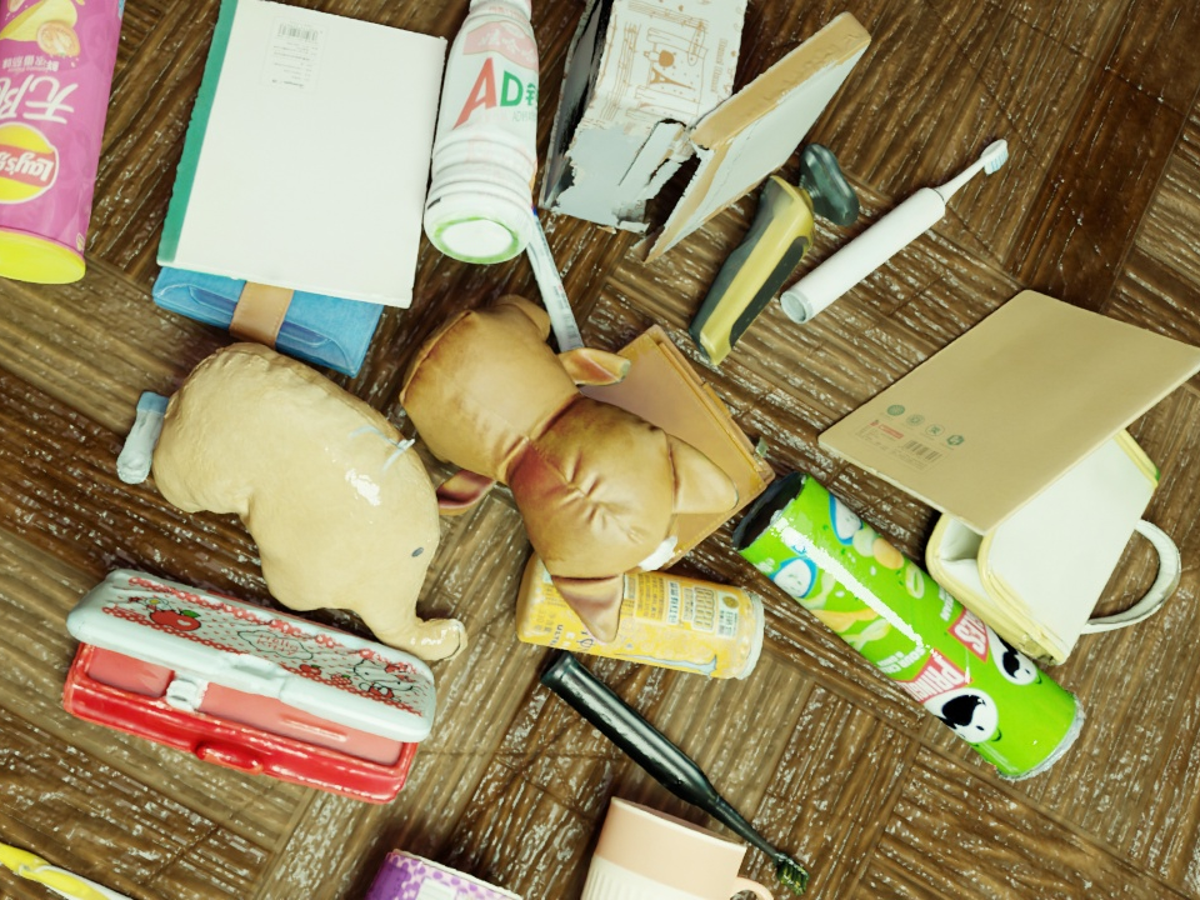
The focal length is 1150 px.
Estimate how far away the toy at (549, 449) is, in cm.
67.1
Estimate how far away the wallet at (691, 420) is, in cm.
74.5
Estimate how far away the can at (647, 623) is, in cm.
70.9
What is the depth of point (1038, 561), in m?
0.755
